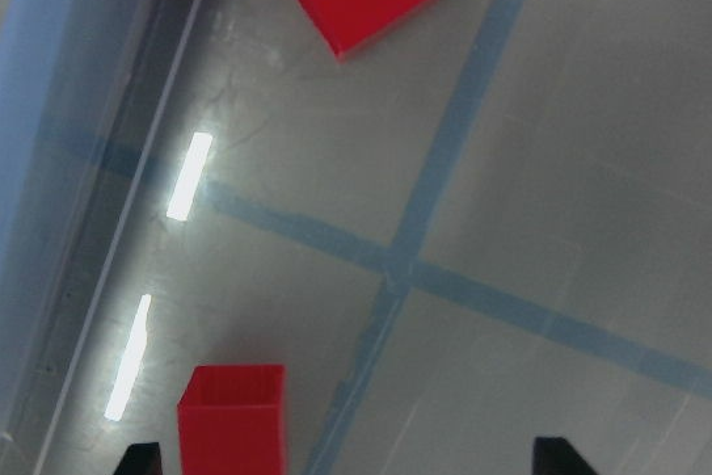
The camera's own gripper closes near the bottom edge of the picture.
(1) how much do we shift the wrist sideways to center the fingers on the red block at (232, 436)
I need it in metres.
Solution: left: 0.031m
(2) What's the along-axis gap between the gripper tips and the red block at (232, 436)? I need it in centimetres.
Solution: roughly 1.6cm
